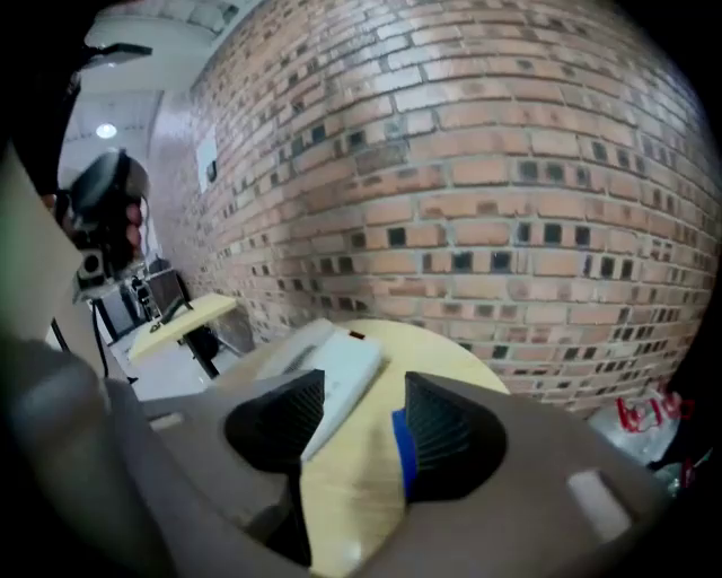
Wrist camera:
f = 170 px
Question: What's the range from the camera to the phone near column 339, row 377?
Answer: 23.7 cm.

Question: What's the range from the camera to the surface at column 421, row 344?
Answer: 35.1 cm.

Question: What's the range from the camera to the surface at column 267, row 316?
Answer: 77.1 cm.

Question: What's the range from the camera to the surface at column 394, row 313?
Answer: 45.1 cm.

